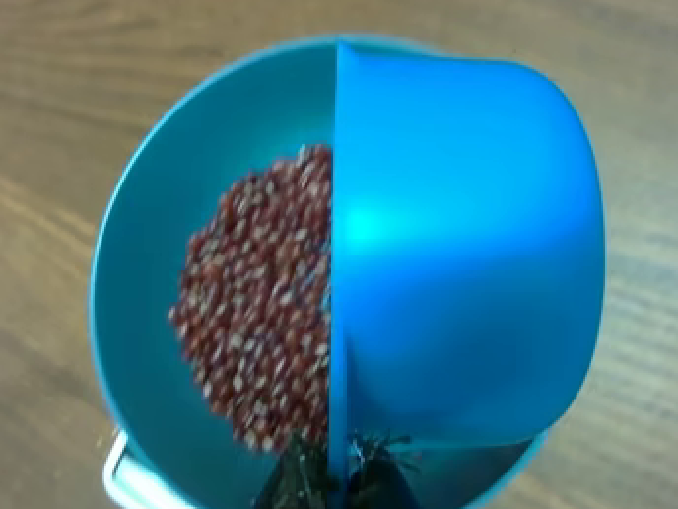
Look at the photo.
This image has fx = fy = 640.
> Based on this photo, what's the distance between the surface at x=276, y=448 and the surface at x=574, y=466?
It's about 0.128m.
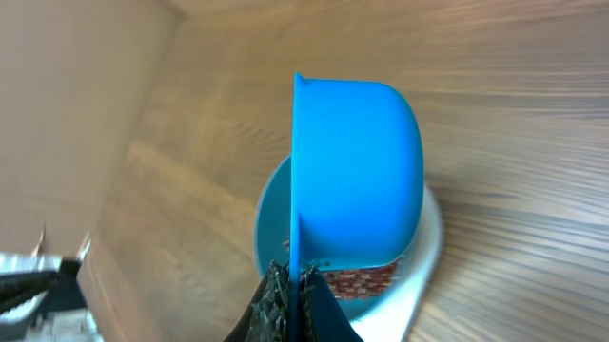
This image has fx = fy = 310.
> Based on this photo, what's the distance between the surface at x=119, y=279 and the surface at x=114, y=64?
It's about 0.548m.
